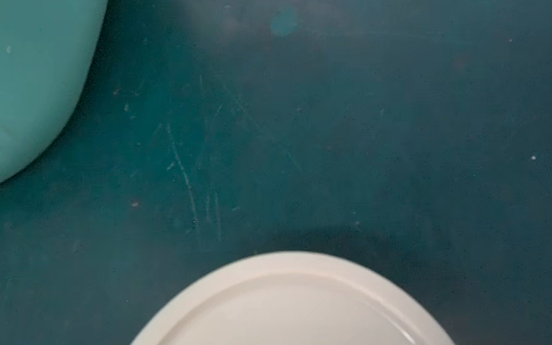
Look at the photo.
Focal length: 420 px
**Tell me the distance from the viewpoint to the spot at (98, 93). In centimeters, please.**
16.4

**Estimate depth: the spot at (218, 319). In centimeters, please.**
8.7

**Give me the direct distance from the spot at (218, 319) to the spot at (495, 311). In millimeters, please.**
72

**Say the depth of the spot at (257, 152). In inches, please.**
5.6

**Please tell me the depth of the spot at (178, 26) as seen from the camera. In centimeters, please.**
17.2

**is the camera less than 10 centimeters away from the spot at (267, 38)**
No.

